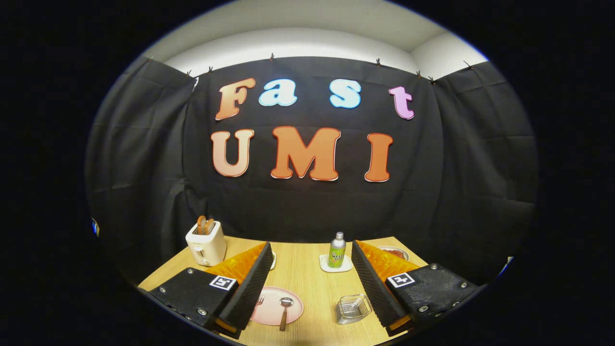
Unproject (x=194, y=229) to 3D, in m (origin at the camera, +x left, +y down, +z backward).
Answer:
(0.456, 0.224, -0.463)

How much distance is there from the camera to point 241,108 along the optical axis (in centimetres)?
73.2

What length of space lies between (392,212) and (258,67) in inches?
50.80

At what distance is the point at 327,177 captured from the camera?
2.562 ft

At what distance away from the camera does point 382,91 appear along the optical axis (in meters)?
0.708

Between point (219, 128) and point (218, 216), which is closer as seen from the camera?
point (219, 128)

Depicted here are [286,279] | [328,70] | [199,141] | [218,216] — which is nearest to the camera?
[286,279]

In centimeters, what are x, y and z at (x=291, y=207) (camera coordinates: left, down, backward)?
(10.4, 16.7, -81.0)

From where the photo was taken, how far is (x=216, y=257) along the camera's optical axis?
0.465m

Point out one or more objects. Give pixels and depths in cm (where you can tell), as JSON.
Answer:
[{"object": "fork", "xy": [260, 299]}, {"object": "wire cutlery holder", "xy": [353, 308]}, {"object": "pink plate", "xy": [273, 313]}, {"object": "small dish", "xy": [395, 251]}, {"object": "green bottle", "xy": [337, 250], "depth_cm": 50.6}, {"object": "wooden table", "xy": [307, 274], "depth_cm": 49.5}]

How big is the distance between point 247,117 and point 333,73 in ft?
1.855

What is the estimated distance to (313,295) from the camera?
14.65 inches

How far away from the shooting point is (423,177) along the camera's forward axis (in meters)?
0.764

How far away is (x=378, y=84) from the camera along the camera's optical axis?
2.301 ft

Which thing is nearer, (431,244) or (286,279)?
(286,279)

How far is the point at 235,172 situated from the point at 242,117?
35.2cm

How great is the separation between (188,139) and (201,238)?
72.3cm

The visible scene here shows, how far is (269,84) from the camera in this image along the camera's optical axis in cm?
70.7
